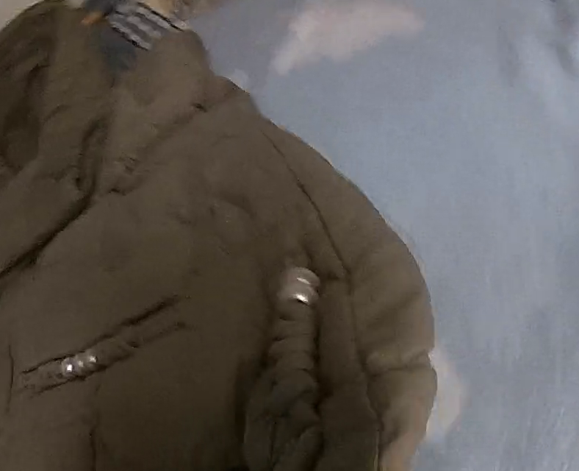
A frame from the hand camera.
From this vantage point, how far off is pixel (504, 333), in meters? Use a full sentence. In camera coordinates, pixel (504, 333) has a depth of 0.133m.
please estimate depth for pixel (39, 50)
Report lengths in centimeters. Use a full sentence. The distance between the lens and pixel (39, 50) is 57.4cm.
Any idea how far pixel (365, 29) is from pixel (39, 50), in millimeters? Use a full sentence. Measured in 3D, the distance from pixel (365, 29) to pixel (39, 50) is 509mm.
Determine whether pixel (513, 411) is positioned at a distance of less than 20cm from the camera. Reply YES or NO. YES
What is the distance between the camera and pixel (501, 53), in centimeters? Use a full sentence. Pixel (501, 53) appears at a camera distance of 22.9cm.
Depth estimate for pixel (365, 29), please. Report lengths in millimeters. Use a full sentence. Looking through the camera, pixel (365, 29) is about 331mm away.
